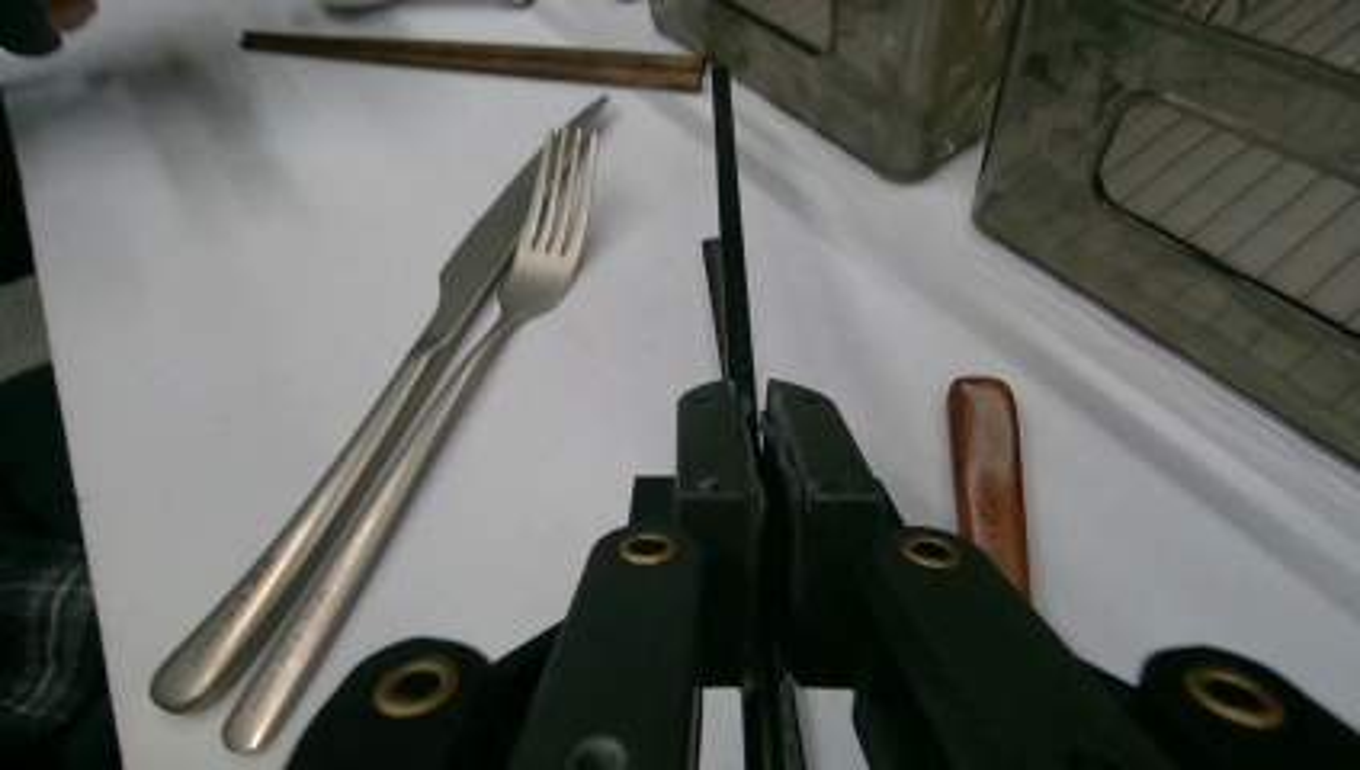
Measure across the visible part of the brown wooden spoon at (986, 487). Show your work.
Real size ≈ 1.4 cm
Opposite edges: (957, 490), (1021, 485)
Apparent size = √((1021 - 957)² + (490 - 485)²) = 64 px
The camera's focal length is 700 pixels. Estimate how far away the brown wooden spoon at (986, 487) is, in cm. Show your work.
Depth = focal length · real size / apparent size = 700 · 1.4 / 64 = 15.3 cm
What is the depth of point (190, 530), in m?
0.20
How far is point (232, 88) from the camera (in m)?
0.34
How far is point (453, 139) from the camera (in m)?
0.28
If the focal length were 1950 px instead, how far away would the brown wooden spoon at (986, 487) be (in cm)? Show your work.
Depth = focal length · real size / apparent size = 1950 · 1.4 / 64 = 42.7 cm
